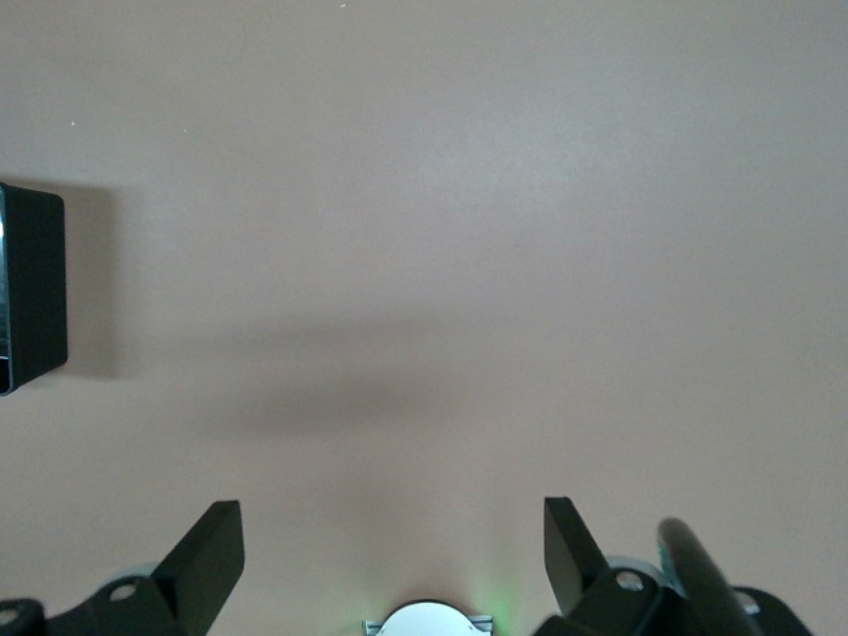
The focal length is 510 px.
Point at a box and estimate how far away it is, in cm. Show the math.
Position in the image: (29, 285)
Edges: (34, 191), (34, 379)
Apparent size = 379 - 191 = 188 px
Real size ~ 22.2 cm
Depth = focal length * real size / apparent size = 510 * 22.2 / 188 = 60.2 cm
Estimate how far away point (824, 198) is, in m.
0.616
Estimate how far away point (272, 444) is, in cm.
69.6
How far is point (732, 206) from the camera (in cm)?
62.1
